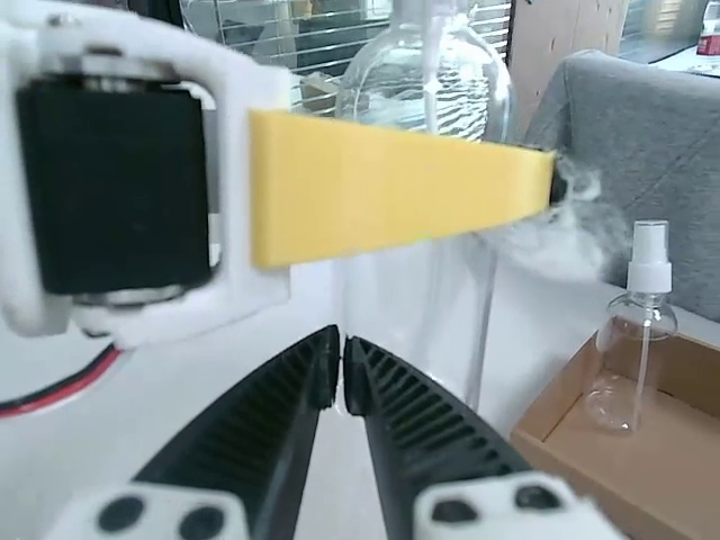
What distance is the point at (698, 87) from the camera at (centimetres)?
Roughly 39.4 cm.
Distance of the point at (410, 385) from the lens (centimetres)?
Roughly 11.1 cm.
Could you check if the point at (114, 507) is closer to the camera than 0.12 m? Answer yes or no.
Yes.
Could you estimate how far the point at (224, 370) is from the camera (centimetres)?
Roughly 41.9 cm.
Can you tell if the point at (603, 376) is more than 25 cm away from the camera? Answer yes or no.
Yes.
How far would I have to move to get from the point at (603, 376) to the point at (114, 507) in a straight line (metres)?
Roughly 0.376 m.
